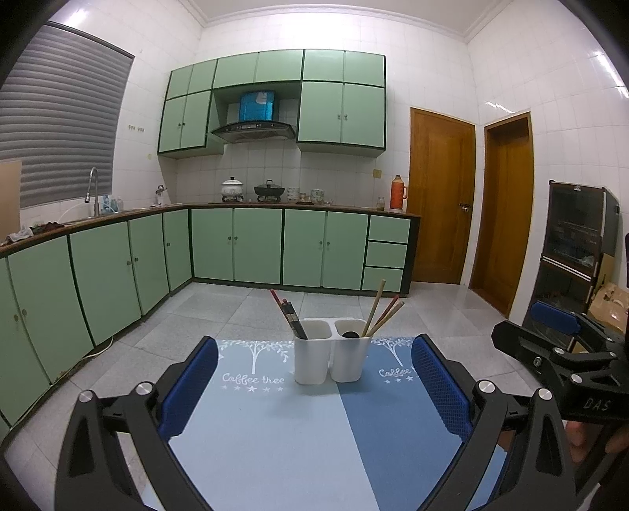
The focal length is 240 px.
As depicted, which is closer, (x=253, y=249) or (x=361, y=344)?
(x=361, y=344)

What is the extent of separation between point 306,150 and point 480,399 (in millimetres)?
2514

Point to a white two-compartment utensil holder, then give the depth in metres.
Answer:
[329,354], 0.442 metres

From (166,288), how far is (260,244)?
3.063 feet

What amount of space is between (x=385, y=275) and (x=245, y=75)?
7.829 ft

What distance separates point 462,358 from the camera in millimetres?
1278

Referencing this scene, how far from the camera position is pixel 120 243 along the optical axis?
1.17 m

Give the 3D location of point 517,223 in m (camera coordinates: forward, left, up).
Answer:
(1.828, -2.134, 0.465)

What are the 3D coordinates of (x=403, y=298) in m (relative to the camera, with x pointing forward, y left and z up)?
(2.185, -0.857, -0.298)

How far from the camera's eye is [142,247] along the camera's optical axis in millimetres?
1408

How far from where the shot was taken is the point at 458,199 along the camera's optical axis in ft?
7.88

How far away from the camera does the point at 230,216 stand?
206.1 cm

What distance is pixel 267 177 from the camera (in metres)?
2.45

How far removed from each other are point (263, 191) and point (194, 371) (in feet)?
7.46

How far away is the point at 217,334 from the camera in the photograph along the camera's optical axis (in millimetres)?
1454

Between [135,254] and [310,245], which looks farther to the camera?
[310,245]

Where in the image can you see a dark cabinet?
[574,244]

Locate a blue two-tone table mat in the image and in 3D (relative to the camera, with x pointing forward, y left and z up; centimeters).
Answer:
(283, 433), at (33.2, 5.2, -27.8)

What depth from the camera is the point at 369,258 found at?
6.880 ft

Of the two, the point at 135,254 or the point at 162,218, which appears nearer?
the point at 135,254
